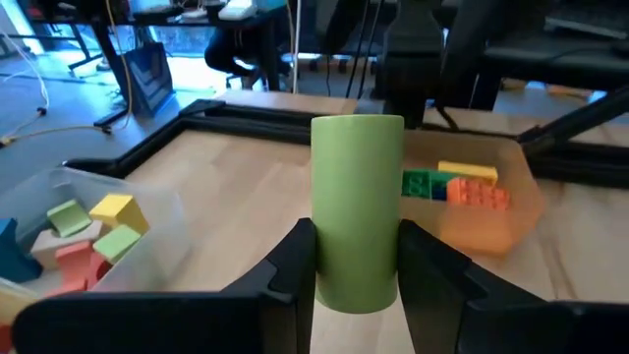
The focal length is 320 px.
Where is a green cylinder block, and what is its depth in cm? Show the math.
Location: (358, 197)
Opposite edges: (357, 115), (357, 313)
Size in pixels = 313 − 115 = 198 px
Real size ≈ 6.1 cm
Depth = focal length × real size ÷ size in pixels = 320 × 6.1 ÷ 198 = 9.9 cm
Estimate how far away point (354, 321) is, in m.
0.269
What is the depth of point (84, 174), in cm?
35.3
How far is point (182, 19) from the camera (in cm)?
177.6
